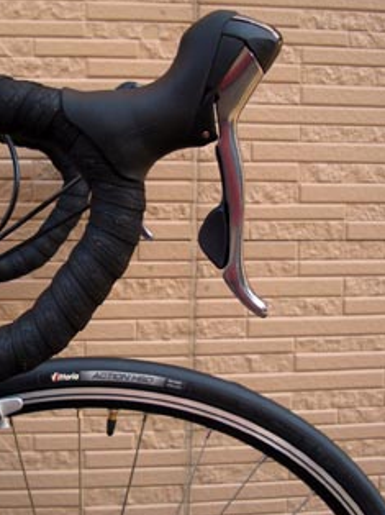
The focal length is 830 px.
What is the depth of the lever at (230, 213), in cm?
46.7
